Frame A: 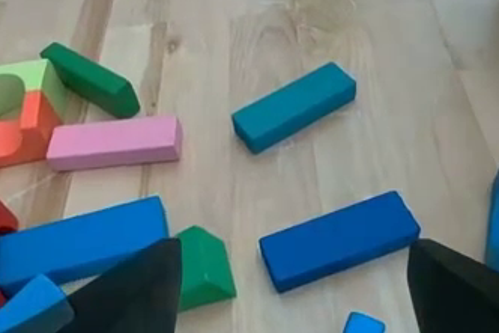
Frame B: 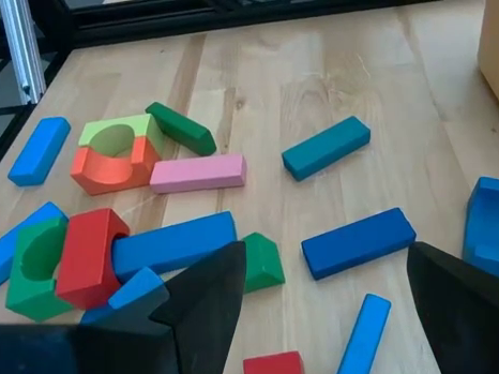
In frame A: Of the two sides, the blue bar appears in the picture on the right.
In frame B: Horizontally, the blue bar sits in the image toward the right.
